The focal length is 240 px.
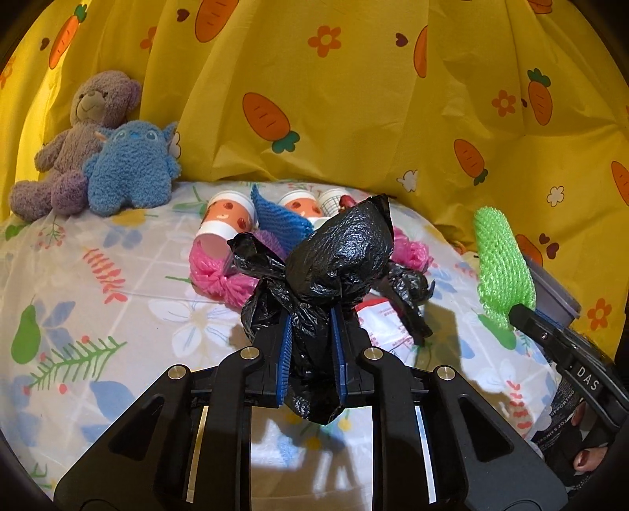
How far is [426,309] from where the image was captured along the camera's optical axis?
0.281 meters

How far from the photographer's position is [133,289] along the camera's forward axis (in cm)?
20.4

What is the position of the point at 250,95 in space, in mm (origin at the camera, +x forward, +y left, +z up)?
(411, 126, 322)

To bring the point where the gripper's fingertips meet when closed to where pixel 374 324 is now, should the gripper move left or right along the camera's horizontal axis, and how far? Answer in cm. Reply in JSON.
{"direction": "right", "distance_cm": 5.2}

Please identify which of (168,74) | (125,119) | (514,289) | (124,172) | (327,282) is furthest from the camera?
(125,119)

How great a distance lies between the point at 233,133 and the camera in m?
0.433

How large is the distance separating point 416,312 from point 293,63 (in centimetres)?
51.3

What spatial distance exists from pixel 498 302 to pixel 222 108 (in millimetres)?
459

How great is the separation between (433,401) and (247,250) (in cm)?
10.7

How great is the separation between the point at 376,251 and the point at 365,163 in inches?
17.22

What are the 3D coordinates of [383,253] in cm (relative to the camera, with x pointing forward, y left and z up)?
(10.9, -3.4, -0.2)

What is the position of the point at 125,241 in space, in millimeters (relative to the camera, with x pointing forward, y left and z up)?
(261, 259, 13)

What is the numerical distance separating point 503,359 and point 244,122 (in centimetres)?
61.7

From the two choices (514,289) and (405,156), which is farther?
(405,156)

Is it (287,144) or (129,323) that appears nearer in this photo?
(129,323)

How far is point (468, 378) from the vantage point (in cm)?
19.1

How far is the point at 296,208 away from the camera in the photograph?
0.319 metres

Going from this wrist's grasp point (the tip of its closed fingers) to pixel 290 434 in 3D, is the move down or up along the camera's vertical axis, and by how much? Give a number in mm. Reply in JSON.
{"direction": "down", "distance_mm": 96}

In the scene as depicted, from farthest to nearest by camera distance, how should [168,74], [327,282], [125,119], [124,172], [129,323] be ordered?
[125,119] > [168,74] > [124,172] > [129,323] > [327,282]

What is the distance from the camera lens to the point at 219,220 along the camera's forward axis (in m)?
0.253

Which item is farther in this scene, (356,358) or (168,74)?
(168,74)

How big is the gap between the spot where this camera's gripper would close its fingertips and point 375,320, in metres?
0.080

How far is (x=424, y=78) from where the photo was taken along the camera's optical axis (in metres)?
0.348

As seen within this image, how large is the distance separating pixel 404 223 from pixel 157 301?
452 millimetres

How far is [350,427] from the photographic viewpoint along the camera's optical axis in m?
0.143

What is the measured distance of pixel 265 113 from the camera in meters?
0.451

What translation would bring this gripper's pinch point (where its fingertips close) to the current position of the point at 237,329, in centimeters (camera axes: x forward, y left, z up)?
(7.3, 6.7, -3.8)
